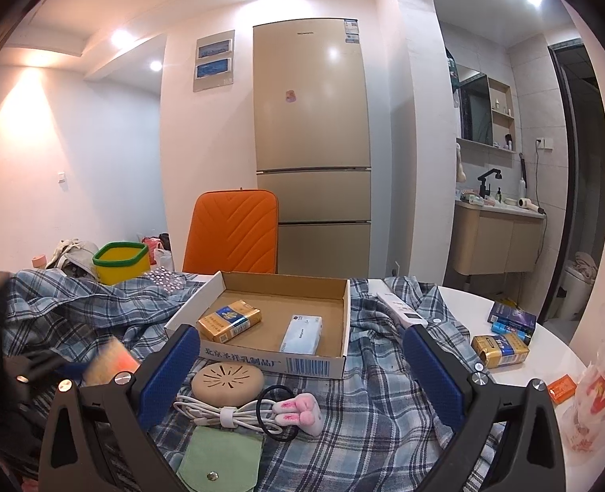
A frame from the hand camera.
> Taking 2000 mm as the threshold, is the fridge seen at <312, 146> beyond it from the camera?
No.
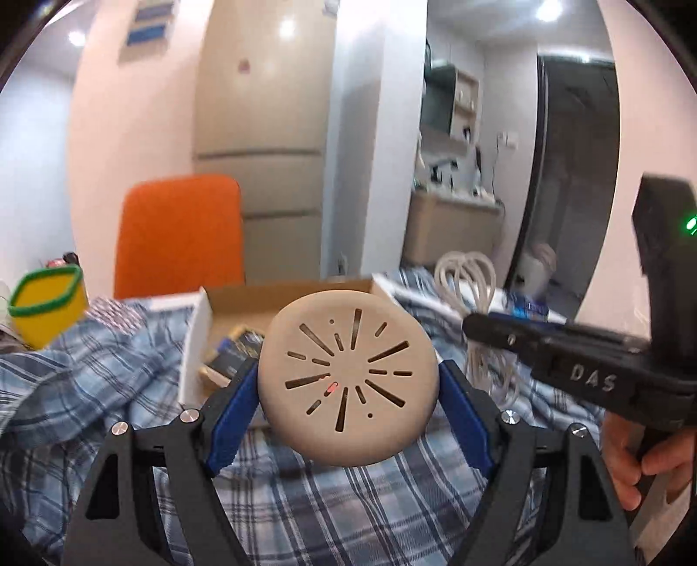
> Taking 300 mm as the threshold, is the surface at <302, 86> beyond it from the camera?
Yes.
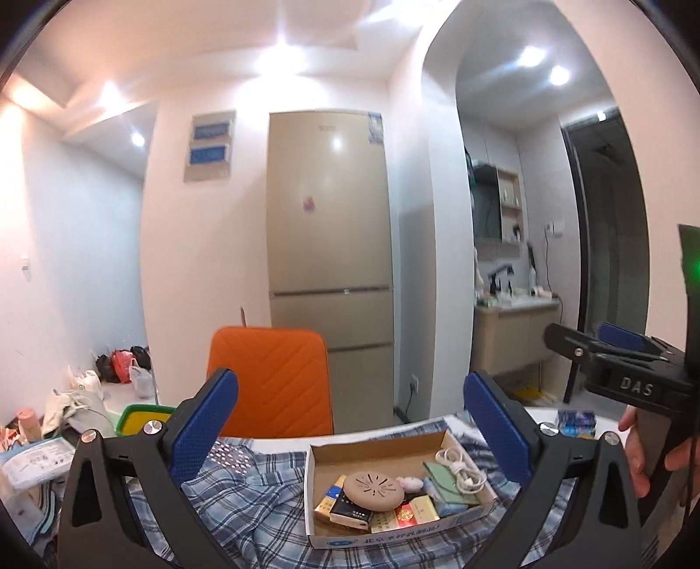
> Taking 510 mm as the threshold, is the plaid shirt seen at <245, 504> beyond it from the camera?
No.
